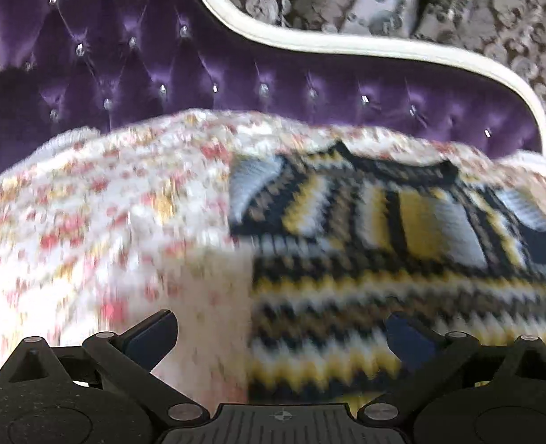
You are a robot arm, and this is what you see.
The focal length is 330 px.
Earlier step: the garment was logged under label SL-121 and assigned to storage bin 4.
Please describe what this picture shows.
A striped garment with dark, yellow and light bands lies on a floral bedcover in front of a purple tufted headboard, with a black gripper at the bottom edge.
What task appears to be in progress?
Handling or folding a garment
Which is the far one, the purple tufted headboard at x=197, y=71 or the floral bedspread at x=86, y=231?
The purple tufted headboard.
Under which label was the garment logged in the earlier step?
The garment was logged under label SL-121.
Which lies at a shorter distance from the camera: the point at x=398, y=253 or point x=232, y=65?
The point at x=398, y=253.
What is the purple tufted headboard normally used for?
Supporting the back or head in bed
